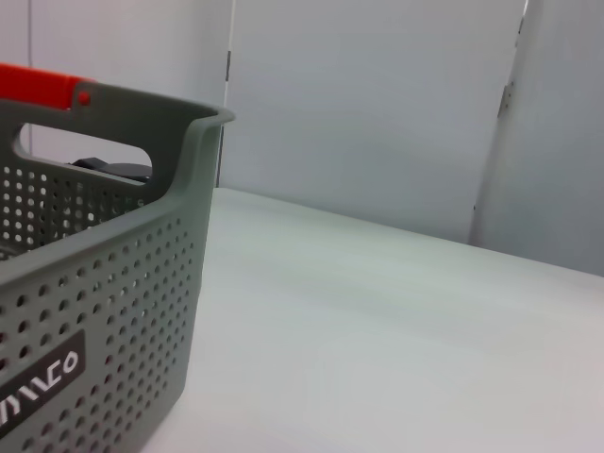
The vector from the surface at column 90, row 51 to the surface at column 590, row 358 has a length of 59 cm.
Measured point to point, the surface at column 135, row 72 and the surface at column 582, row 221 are 63 cm apart.
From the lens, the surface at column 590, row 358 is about 54 cm away.
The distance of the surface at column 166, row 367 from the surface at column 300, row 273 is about 30 cm.
